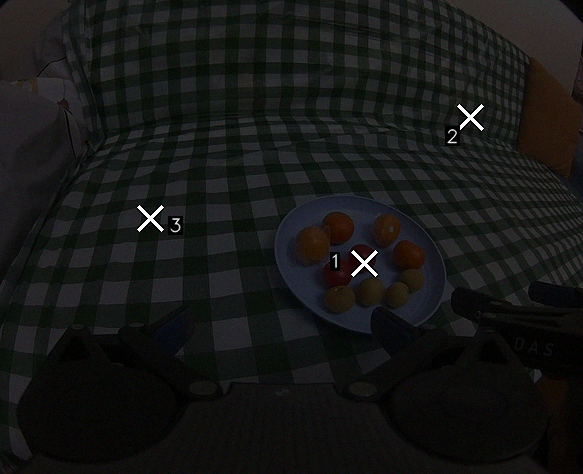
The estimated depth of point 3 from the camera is 329 millimetres.
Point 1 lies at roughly 283 millimetres from the camera.
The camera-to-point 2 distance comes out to 648 millimetres.
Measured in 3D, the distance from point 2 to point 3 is 918 millimetres.
